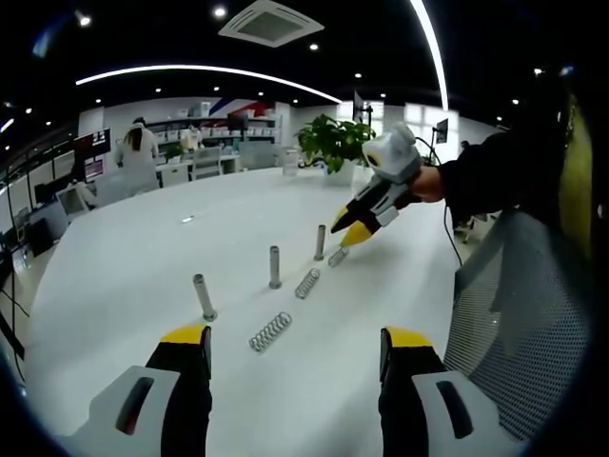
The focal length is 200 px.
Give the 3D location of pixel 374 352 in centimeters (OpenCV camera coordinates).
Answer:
(7.6, 11.9, 17.0)

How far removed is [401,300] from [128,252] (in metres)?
0.50

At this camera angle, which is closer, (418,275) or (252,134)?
(418,275)

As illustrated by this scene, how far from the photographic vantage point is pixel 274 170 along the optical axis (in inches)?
51.17

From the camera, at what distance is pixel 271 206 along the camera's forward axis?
1.913 feet

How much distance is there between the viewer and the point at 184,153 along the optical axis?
2972mm

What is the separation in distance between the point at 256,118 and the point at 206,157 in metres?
3.75

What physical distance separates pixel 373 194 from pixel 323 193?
44.6cm

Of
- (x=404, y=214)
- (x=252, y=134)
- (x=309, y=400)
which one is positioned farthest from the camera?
(x=252, y=134)

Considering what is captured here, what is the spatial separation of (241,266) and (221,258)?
0.148ft

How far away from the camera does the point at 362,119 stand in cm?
209.0

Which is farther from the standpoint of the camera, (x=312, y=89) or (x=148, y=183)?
(x=312, y=89)

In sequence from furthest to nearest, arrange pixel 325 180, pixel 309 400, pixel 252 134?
pixel 252 134 → pixel 325 180 → pixel 309 400

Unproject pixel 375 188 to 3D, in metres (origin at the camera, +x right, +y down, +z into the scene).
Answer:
(0.123, -0.077, 0.307)

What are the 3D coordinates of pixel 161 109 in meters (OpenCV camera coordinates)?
(-3.632, -3.328, 3.517)

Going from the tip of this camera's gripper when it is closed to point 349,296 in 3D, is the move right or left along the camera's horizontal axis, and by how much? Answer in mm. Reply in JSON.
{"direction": "right", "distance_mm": 62}

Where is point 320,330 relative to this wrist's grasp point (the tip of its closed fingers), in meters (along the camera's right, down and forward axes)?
(0.018, 0.044, 0.084)

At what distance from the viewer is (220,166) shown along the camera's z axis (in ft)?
9.54

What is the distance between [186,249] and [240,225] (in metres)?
0.15

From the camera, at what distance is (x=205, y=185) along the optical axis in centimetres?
88.6

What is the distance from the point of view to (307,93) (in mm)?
5373

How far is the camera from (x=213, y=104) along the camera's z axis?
4.58m

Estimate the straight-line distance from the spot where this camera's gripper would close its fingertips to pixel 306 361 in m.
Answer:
0.08

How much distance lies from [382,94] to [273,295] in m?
6.11

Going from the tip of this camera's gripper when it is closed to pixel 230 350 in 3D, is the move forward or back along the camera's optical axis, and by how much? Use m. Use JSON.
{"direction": "forward", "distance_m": 0.053}

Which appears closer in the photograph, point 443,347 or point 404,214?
point 443,347

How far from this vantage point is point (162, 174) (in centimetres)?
228.8
